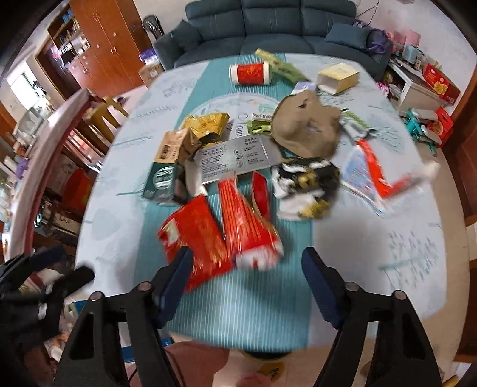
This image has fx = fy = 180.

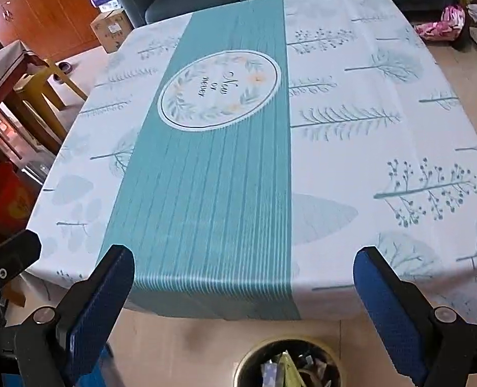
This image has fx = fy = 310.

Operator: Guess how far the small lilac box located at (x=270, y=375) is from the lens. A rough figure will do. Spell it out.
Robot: Seventy-six centimetres
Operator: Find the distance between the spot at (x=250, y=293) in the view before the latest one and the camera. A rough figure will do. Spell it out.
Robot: Twenty-one centimetres
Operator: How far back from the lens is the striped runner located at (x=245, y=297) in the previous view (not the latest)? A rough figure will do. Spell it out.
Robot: Twenty centimetres
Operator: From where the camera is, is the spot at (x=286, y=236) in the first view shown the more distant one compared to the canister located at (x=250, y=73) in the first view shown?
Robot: No
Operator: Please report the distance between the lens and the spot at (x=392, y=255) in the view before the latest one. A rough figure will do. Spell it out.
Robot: Nineteen centimetres
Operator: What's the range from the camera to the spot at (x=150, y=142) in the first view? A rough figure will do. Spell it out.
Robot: Thirty-four centimetres
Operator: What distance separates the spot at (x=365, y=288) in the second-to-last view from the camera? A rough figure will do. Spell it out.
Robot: Eighteen centimetres
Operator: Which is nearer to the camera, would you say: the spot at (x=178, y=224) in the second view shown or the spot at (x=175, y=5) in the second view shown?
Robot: The spot at (x=178, y=224) in the second view shown
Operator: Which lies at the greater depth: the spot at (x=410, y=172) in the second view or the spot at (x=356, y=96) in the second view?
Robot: The spot at (x=356, y=96) in the second view
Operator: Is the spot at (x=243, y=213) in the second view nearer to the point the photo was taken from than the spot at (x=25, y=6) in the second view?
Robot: Yes
